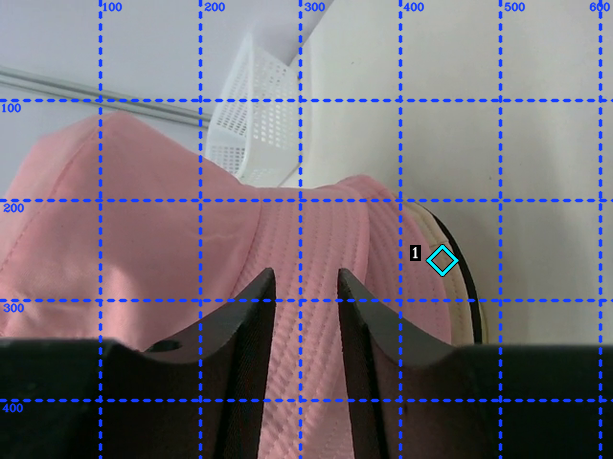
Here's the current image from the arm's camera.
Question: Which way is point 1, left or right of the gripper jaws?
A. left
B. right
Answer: B

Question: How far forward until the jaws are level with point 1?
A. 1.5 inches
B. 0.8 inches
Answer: A

